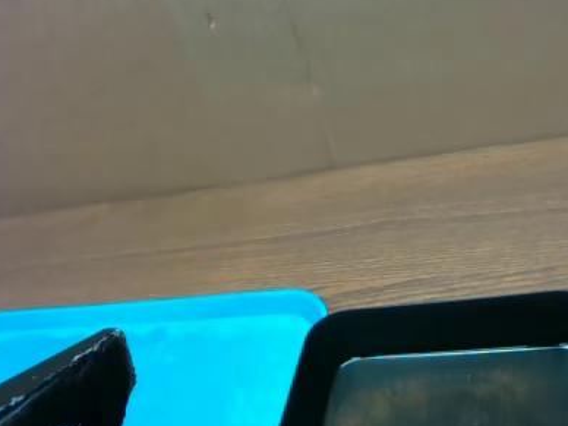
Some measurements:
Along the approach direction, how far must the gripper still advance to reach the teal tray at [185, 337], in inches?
9.4 inches.

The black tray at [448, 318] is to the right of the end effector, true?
Yes.

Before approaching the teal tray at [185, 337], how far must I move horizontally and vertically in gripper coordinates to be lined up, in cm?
Left: 14.7 centimetres and down: 21.8 centimetres.

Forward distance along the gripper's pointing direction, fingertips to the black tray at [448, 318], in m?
0.177 metres.

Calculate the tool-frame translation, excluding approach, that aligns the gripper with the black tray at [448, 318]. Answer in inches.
Right: 2.4 inches and down: 5.6 inches.

